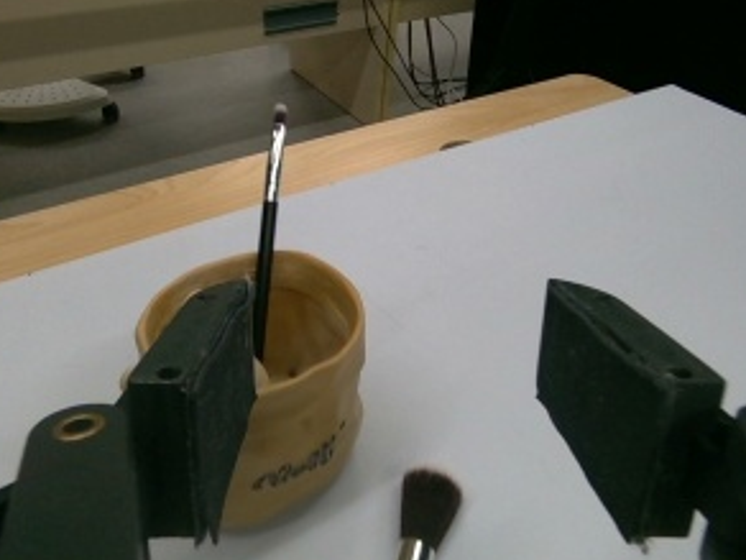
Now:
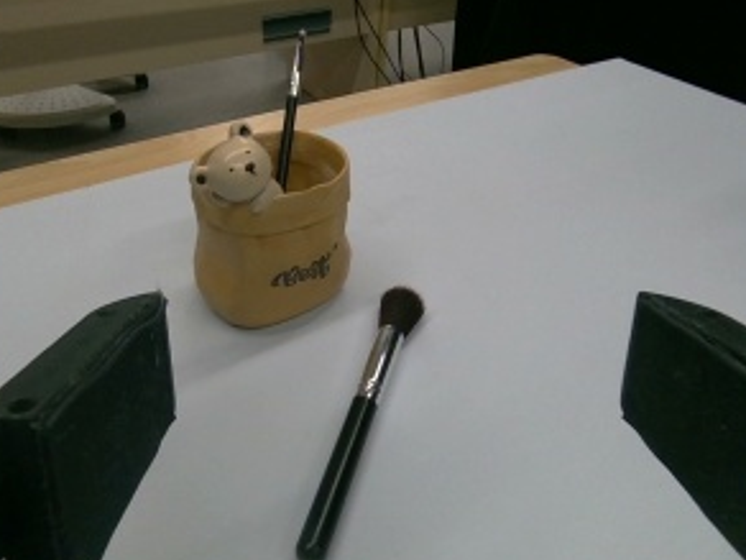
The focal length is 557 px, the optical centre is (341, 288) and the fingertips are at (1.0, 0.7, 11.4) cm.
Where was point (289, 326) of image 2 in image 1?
[284, 521]
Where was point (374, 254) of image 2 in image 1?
[392, 384]
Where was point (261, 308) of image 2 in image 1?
[245, 512]
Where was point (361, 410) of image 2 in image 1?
out of view
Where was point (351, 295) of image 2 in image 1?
[363, 462]
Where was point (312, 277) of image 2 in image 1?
[310, 469]
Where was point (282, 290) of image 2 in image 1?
[268, 491]
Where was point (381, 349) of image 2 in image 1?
out of view
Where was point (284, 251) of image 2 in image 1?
[272, 452]
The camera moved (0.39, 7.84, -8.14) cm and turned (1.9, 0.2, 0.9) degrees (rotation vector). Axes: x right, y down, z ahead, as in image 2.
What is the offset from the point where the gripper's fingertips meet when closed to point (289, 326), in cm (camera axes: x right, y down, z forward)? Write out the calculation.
Match in image 1: (284, 521)
Lens distortion: small
With the camera's turn undone = (284, 521) rotated by (-1.9, -0.2, -0.9) degrees = (285, 544)
Parallax in y = 544 - 326 = 218 px
Pixels from centre = 544 - 288 = 256 px
Depth = (focal length * move down - pixels from centre * move ahead) / parallax = (557 * 7.84 - 256 * (-8.14)) / 218 = (4366.88 - (-2083.84)) / 218 = 6450.72 / 218 = 29.6 cm
Right of the camera = (x - centre x) * depth / focal length = (289 - 341) * 29.6 / 557 = -2.8 cm
Down from the camera = (y - centre y) * depth / focal length = (326 - 288) * 29.6 / 557 = 2.0 cm
Offset = (right, down, depth) - fingertips = (-2.8, 2.0, 29.6) - (1.0, 0.7, 11.4) = (-3.8, 1.3, 18.2) cm
If I closed now, would that point be between the fingertips? no
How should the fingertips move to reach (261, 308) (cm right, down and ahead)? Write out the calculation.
Match in image 1: (245, 512)
Lens distortion: small
With the camera's turn undone = (245, 512) rotated by (-1.9, -0.2, -0.9) degrees = (245, 535)
Parallax in y = 535 - 308 = 227 px
Pixels from centre = 535 - 288 = 247 px
Depth = (focal length * move down - pixels from centre * move ahead) / parallax = (557 * 7.84 - 247 * (-8.14)) / 227 = (4366.88 - (-2010.58)) / 227 = 6377.46 / 227 = 28.1 cm
Right of the camera = (x - centre x) * depth / focal length = (261 - 341) * 28.1 / 557 = -4.0 cm
Down from the camera = (y - centre y) * depth / focal length = (308 - 288) * 28.1 / 557 = 1.0 cm
Offset = (right, down, depth) - fingertips = (-4.0, 1.0, 28.1) - (1.0, 0.7, 11.4) = (-5.0, 0.3, 16.7) cm
If I closed now, would that point be between the fingertips? no
